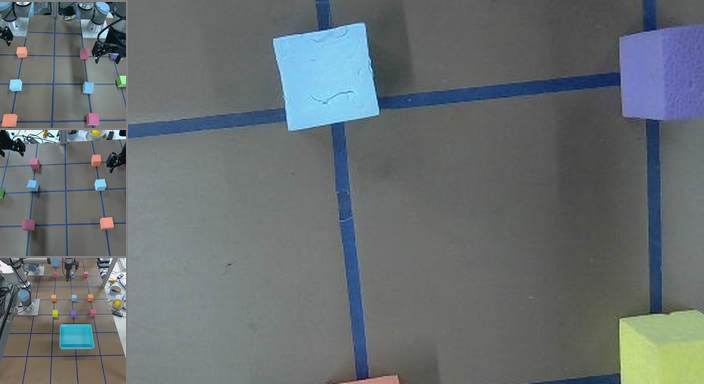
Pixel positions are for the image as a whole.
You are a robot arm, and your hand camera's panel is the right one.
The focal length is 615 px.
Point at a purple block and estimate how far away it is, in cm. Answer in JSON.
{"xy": [687, 72], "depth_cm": 39.4}
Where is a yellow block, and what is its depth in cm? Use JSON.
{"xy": [680, 366], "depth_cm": 43.1}
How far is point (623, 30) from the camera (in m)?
0.452
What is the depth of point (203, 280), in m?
0.474
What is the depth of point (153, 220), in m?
0.465
